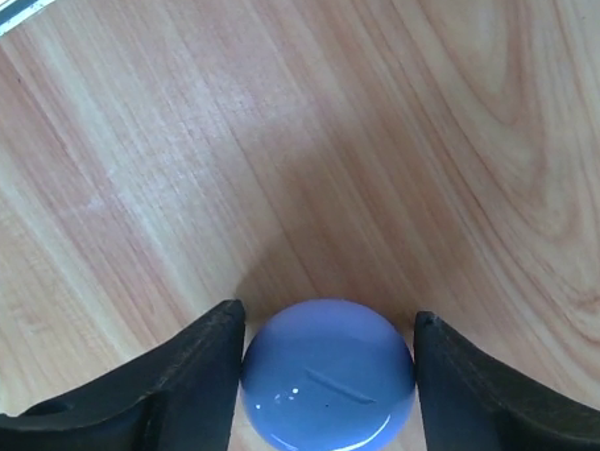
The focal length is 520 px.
the surface at <500, 23>/the surface at <478, 379> closer to camera = surface at <478, 379>
the surface at <441, 205> camera depth (centimetres) = 14.1
range to the surface at <145, 99> (centimetres) = 14.1
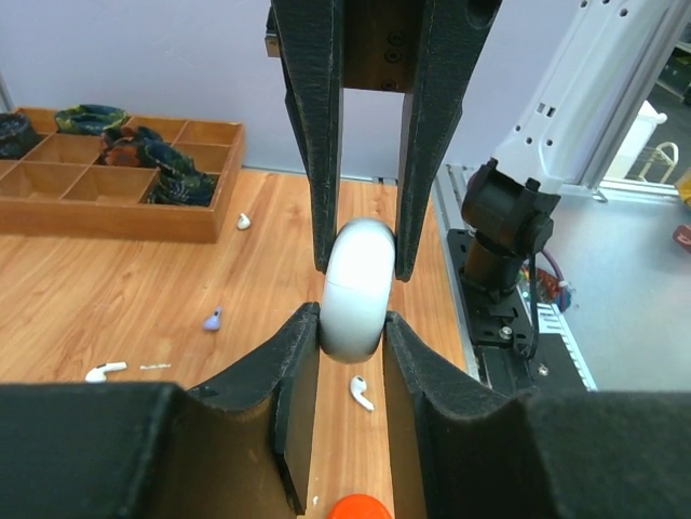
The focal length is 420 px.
the surface at <415, 23>/the surface at <12, 282> closer to camera = surface at <415, 23>
the surface at <127, 364> camera depth (centimetres) = 37.9
range to the surface at <424, 360> (centimetres) = 9.4
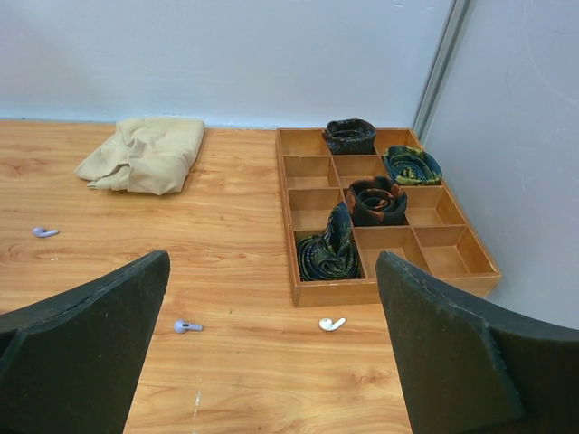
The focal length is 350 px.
the surface at <90, 84>/the surface at <348, 358> closer to camera = surface at <348, 358>
the surface at <229, 208> camera depth (centimetres) = 57.0
range to the surface at <124, 201> (centimetres) = 56.9
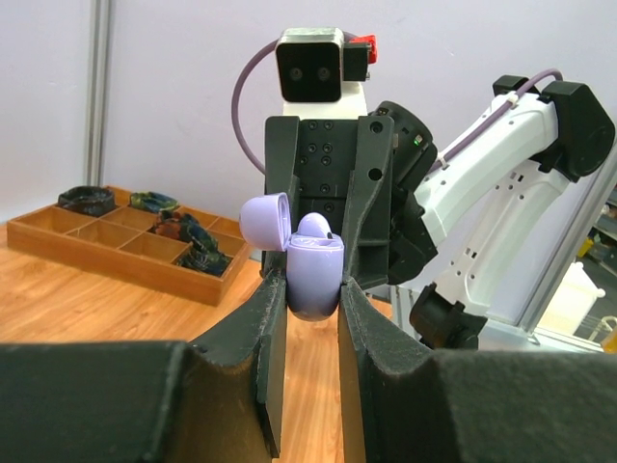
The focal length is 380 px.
the surface at <415, 297>/the surface at <501, 58> closer to camera = surface at <501, 58>
the surface at <530, 130> camera depth (centimetres) = 37.2
range to the surface at <574, 65> (centimetres) = 66.2
